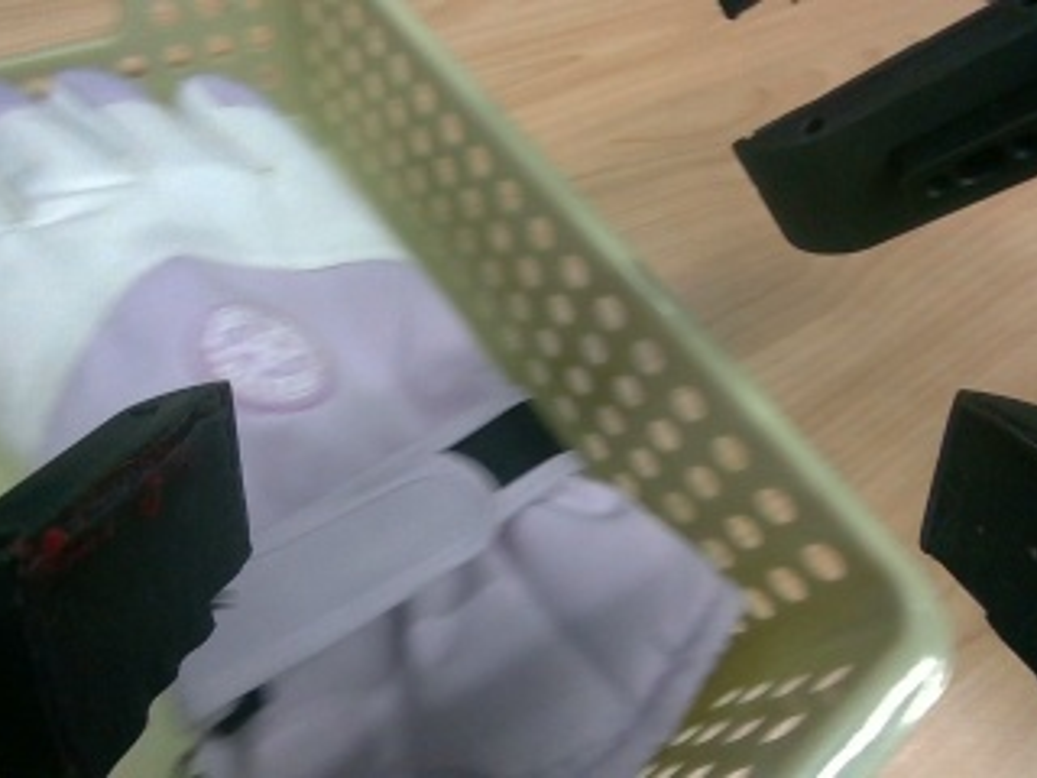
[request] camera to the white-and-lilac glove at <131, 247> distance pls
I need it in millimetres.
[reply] 157 mm.
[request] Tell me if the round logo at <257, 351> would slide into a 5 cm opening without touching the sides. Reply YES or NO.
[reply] YES.
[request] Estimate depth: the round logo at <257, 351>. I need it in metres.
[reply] 0.151 m.
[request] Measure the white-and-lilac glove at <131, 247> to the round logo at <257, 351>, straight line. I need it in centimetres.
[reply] 4.0 cm.
